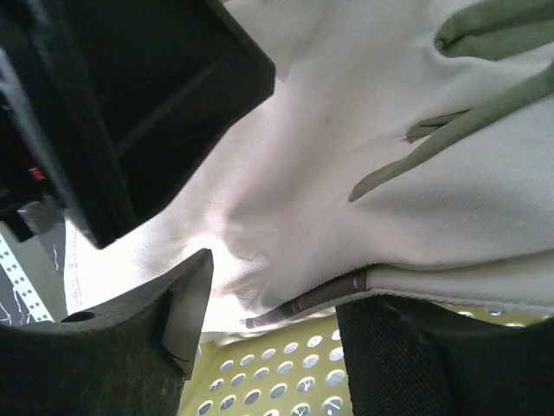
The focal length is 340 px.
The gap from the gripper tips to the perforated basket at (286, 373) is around 0.067 m.
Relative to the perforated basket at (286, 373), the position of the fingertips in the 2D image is higher.
